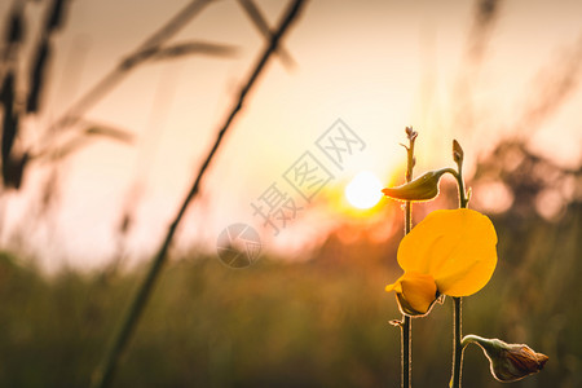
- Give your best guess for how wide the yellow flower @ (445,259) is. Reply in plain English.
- roughly 0.030 meters
